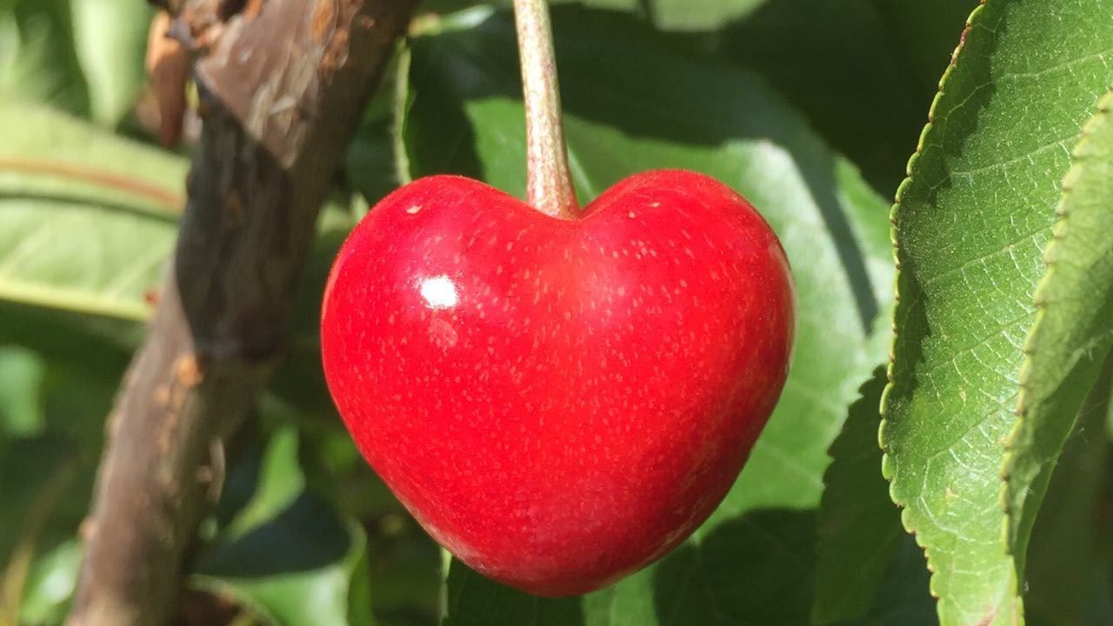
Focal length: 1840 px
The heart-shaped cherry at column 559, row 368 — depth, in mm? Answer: 102
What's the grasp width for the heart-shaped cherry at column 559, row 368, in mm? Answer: 26
